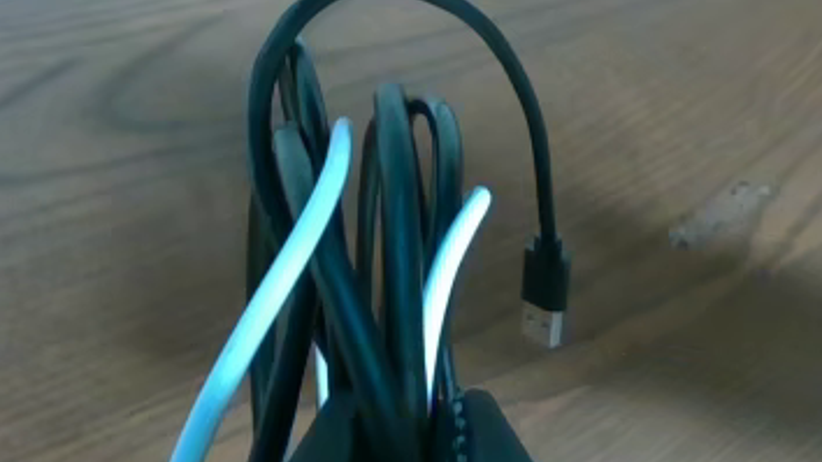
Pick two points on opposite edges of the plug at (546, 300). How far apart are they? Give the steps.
Physical span ≈ 5.7 cm
Opposite edges: (546, 240), (546, 347)
Apparent span = 347 - 240 = 107 px
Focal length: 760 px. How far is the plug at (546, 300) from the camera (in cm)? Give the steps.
Depth = focal length · physical span / apparent span = 760 · 5.7 / 107 = 40.5 cm
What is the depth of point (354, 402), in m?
0.088
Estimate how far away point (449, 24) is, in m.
0.484
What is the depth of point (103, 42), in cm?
42.7
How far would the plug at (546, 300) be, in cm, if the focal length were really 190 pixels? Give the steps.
Depth = focal length · physical span / apparent span = 190 · 5.7 / 107 = 10.1 cm
